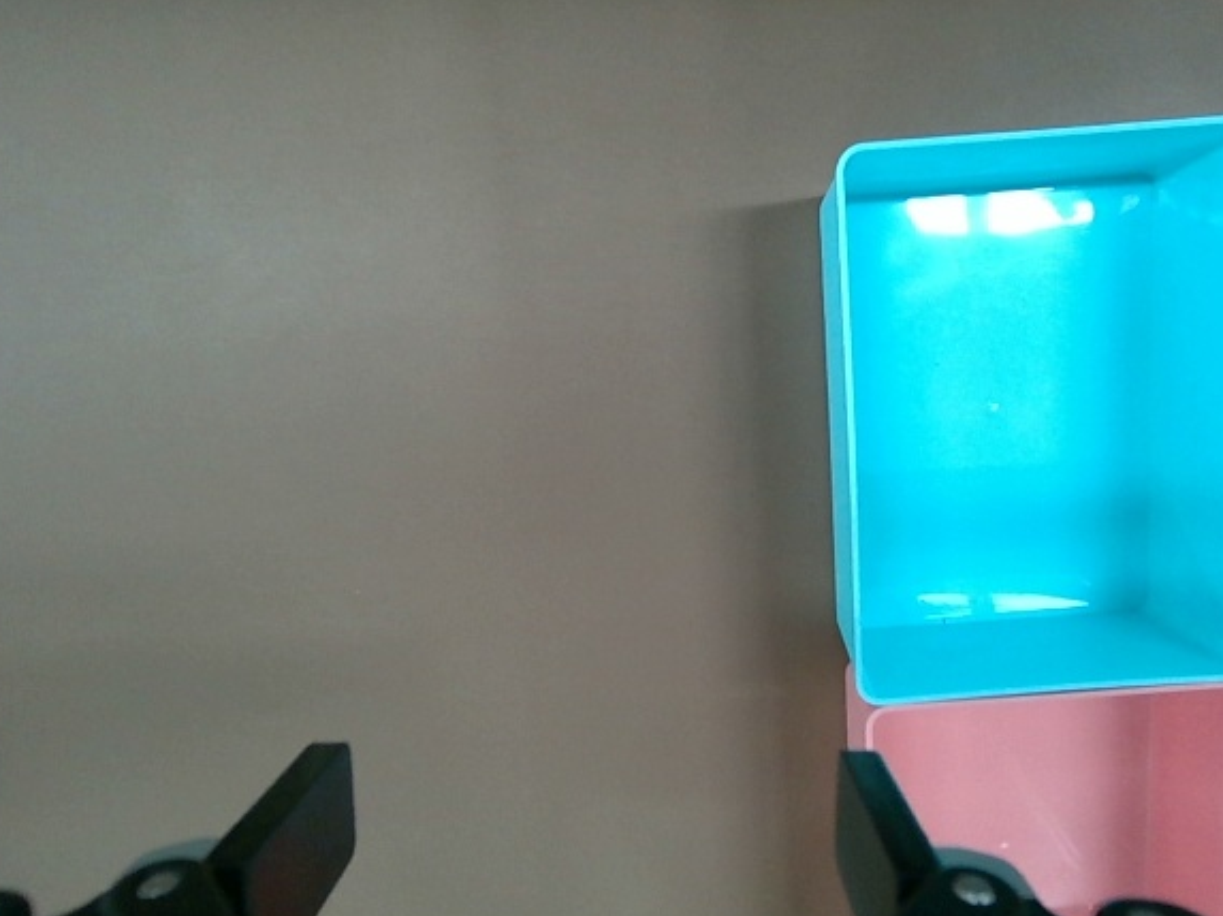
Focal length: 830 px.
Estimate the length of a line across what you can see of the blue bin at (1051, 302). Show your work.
Actual span ~ 32.3 cm
Opposite edges: (1049, 130), (1073, 689)
Span in pixels = sqrt((1073 - 1049)**2 + (689 - 130)**2) = 560 px
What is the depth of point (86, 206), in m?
0.54
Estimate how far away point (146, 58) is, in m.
0.53
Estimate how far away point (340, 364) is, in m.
0.56
